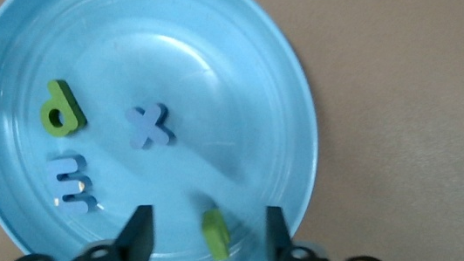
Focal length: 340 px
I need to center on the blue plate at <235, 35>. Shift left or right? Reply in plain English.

Relative to the end effector, the blue plate at <235, 35> falls on the right.

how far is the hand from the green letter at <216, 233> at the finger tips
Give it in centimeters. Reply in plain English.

The green letter at <216, 233> is located 2.4 centimeters from the end effector's fingertips.

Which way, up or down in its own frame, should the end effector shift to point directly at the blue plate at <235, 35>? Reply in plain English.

In the gripper's frame, pointing straight at the blue plate at <235, 35> requires the gripper to move up.

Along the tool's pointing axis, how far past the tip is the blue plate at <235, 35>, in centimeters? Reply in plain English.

The along-axis distance from the fingertips to the blue plate at <235, 35> works out to 2.3 centimeters.

